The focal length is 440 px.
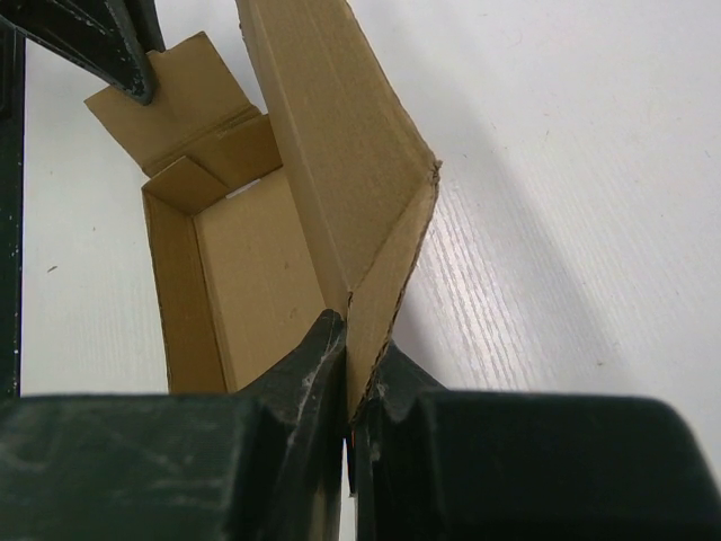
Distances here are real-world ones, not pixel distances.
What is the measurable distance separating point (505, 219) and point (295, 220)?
5.28 inches

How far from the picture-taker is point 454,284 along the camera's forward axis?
10.55 inches

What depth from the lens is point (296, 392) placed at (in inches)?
3.14

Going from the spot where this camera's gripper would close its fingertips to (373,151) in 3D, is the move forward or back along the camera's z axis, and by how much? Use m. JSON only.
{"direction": "back", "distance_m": 0.042}

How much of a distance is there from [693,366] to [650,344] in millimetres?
21

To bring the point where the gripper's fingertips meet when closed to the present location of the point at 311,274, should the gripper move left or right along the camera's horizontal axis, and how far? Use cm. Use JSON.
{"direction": "left", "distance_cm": 2.6}

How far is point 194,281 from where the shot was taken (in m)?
0.29

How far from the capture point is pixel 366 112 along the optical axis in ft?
0.36

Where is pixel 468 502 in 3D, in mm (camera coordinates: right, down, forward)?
(7, 15, 29)

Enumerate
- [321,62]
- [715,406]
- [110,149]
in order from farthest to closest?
1. [110,149]
2. [715,406]
3. [321,62]

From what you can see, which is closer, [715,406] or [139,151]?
[715,406]

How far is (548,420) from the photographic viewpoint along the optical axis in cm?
3.2

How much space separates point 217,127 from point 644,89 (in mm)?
269

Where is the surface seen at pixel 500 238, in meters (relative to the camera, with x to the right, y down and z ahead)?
(0.087, -0.018, 0.270)

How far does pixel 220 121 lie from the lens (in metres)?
0.27

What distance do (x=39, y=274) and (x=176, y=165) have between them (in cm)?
17.4

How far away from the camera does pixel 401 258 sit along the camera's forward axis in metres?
0.09

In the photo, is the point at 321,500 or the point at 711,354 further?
the point at 711,354

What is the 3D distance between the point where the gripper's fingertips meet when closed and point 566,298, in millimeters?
158

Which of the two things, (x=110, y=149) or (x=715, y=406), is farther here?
(x=110, y=149)

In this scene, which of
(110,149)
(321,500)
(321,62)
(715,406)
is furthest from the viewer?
(110,149)

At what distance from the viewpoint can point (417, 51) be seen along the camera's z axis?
32.8 centimetres

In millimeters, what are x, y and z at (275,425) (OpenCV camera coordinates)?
(-7, 14, 39)

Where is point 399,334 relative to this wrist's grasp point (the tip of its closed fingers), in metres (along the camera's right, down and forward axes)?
(0.028, 0.022, 0.118)

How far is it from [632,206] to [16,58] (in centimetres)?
56.8

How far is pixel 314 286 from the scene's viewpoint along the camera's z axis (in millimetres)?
275

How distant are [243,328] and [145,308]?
8.9 cm
